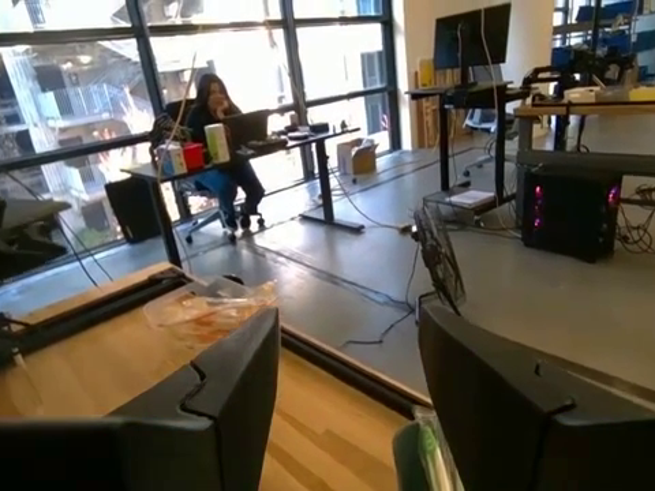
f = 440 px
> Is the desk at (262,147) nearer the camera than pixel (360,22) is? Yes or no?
yes
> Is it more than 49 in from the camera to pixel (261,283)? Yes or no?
yes
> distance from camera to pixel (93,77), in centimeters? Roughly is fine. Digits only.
342
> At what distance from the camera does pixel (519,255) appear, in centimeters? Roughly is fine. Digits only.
281
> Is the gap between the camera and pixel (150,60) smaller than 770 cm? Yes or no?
yes
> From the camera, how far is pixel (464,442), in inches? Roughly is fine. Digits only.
3
